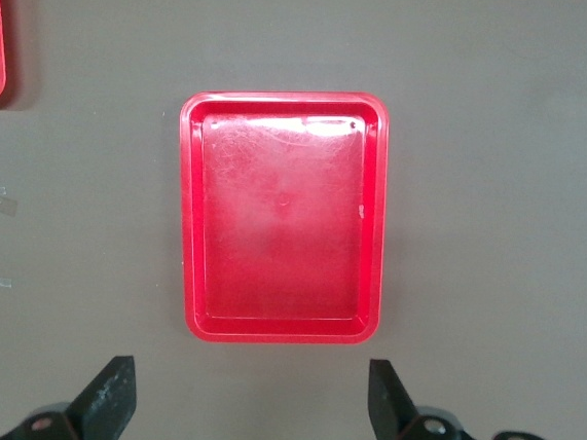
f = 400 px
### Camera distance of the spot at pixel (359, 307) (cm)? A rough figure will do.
57 cm.

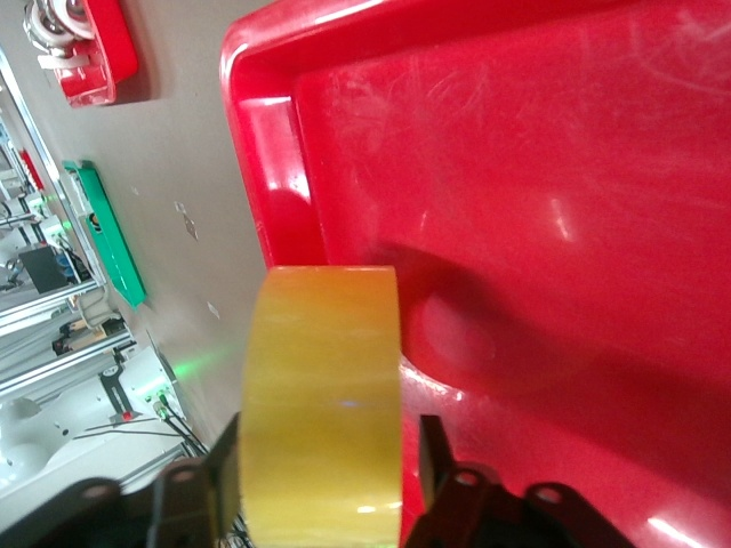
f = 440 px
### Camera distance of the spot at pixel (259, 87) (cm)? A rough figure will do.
21 cm.

